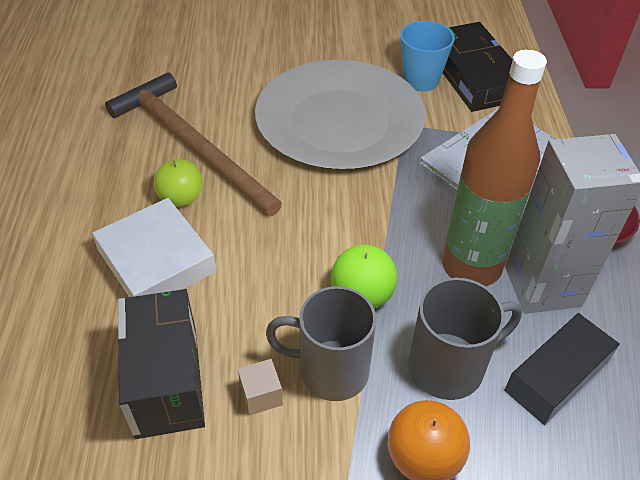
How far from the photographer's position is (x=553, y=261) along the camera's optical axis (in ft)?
2.46

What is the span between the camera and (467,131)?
101.9cm

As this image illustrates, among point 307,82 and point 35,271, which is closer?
point 35,271

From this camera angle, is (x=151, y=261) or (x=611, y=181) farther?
(x=151, y=261)

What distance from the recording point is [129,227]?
0.86 metres

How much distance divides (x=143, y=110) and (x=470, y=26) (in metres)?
0.54

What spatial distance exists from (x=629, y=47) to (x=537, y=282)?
2.36 meters

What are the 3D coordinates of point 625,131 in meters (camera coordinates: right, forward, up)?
(1.064, 2.431, 0.378)

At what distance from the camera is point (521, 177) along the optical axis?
2.324 feet

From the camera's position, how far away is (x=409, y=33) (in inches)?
42.48

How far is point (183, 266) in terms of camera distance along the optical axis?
2.694ft

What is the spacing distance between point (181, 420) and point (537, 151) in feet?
1.49

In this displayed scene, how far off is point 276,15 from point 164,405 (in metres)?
0.79

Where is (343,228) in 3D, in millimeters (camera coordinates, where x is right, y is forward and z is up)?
(31, 908, 15)

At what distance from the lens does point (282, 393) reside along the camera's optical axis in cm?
75.3

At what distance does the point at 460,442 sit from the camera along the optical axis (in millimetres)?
651

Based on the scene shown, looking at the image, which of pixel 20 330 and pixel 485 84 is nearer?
pixel 20 330
